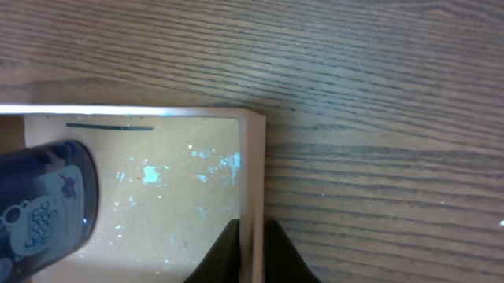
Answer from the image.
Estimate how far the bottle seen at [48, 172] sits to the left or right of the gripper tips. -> 0.120 m to the left
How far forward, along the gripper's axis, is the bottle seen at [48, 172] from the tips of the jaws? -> 0.056 m
